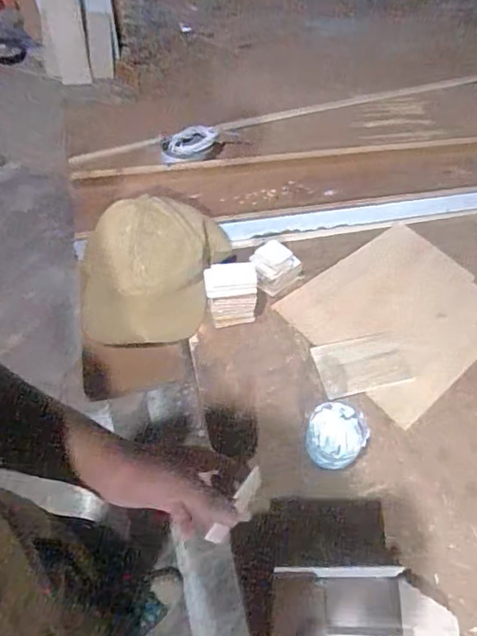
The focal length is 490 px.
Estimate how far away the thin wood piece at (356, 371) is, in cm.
69.2
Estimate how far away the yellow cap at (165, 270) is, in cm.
69.9
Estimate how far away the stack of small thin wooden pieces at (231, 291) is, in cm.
69.7
